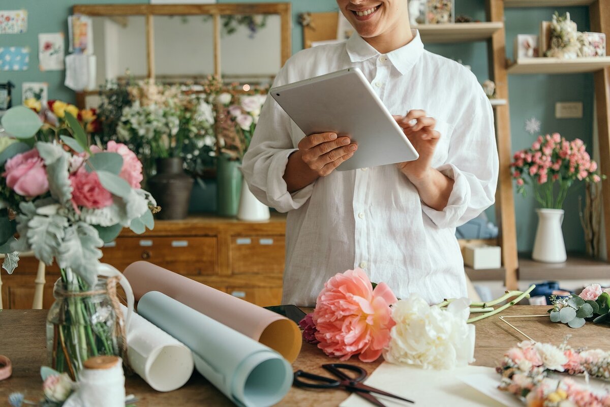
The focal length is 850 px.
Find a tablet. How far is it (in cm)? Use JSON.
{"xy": [347, 116], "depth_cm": 152.2}
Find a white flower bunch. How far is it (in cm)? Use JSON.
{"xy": [430, 334], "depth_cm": 122.2}
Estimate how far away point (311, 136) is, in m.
1.629
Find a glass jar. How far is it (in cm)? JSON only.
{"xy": [80, 327], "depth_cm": 116.0}
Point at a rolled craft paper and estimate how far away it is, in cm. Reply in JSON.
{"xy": [218, 308], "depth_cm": 131.4}
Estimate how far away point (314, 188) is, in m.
1.847
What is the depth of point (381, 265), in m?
1.745
